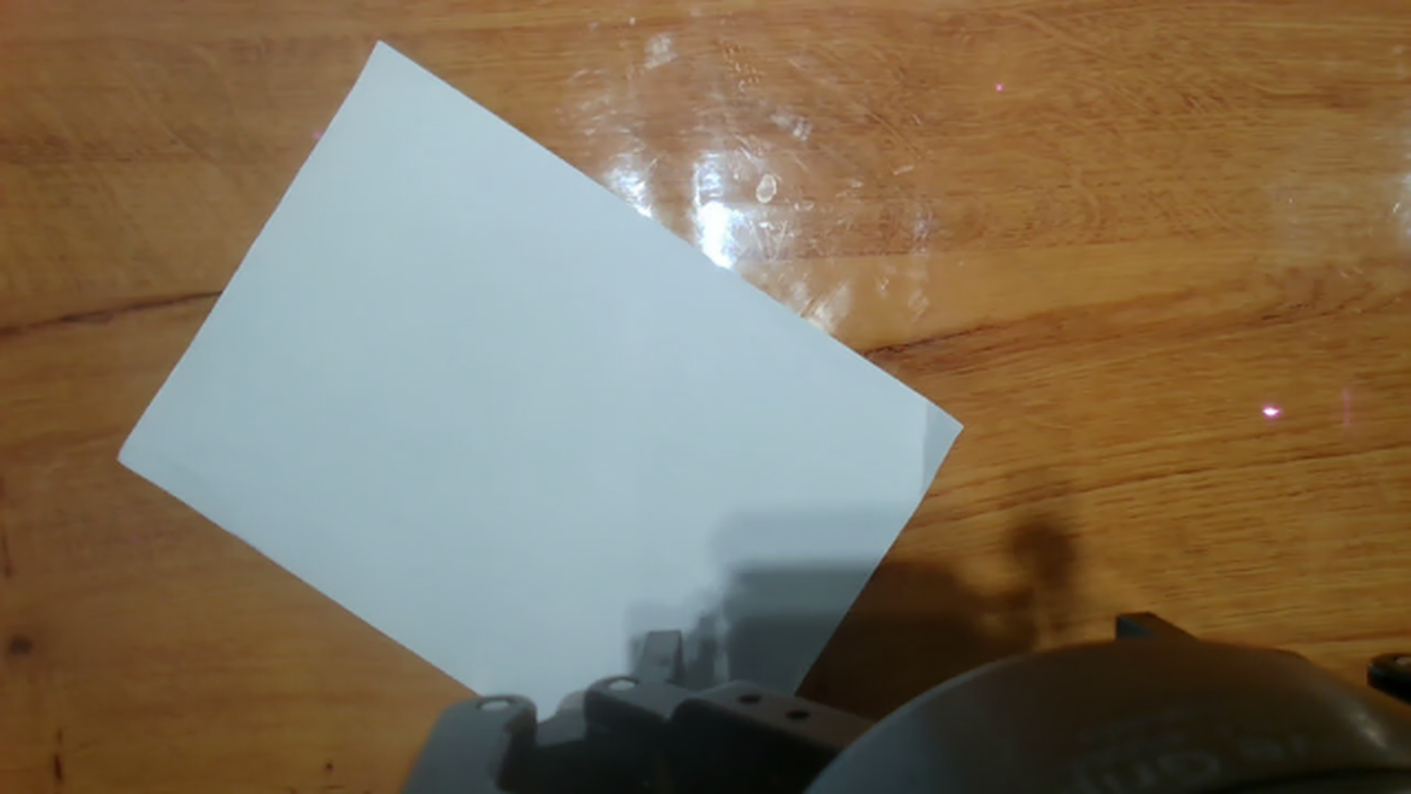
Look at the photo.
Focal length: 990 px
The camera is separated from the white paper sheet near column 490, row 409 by 42.8 centimeters.
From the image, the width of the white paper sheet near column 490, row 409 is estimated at 21.1 centimeters.
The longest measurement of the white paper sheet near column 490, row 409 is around 29.7 centimeters.
